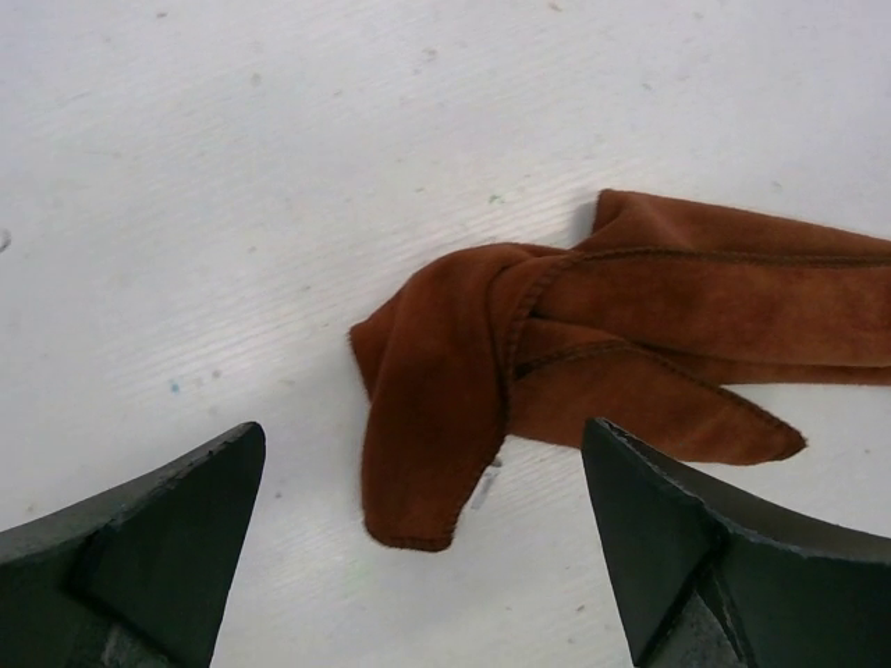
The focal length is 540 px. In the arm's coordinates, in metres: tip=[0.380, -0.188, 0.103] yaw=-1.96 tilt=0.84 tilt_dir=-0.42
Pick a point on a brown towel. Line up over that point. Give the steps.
Brown towel: pixel (685, 298)
Going straight down, the gripper lands at: (424, 400)
Error right in the image: about 0.104 m
Error up in the image: about 0.041 m
Image right, in the arm's axes = (cos(yaw), sin(yaw)) = (cos(-1.96), sin(-1.96)) = (-0.379, -0.925)
Image up, in the arm's axes = (-sin(yaw), cos(yaw)) = (0.925, -0.379)
Move = error right * image right + error up * image up = 0.104 * (-0.379, -0.925) + 0.041 * (0.925, -0.379) = (-0.001, -0.112) m
Goal = tip + move = (0.380, -0.188) + (-0.001, -0.112) = (0.379, -0.300) m
Length of the move = sqrt((-0.001)^2 + (-0.112)^2) = 0.112 m
Lined up before moving (within 0.02 m)? 0.112 >= 0.02, so no
